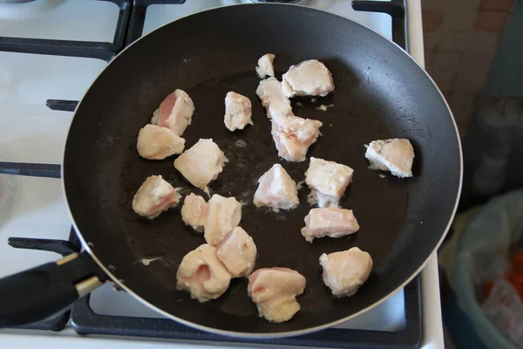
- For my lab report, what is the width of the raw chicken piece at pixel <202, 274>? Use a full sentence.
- The span of the raw chicken piece at pixel <202, 274> from edge to edge is 3.3 centimetres.
